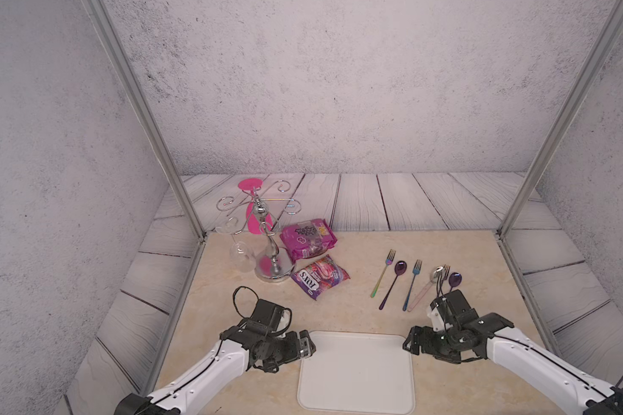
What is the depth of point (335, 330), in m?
0.974
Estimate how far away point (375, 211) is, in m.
1.200
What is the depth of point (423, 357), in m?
0.914
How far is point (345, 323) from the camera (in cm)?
98.9
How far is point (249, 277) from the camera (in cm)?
110.2
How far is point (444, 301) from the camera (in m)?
0.682
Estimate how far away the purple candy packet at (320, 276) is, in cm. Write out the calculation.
Edge pixels: (301, 288), (338, 265)
Physical size ~ 14.3 cm
Size in pixels = sqrt((338 - 301)**2 + (288 - 265)**2) = 44 px
Focal length ~ 320 px
Depth = focal length * physical size / size in pixels = 320 * 14.3 / 44 = 104.0 cm
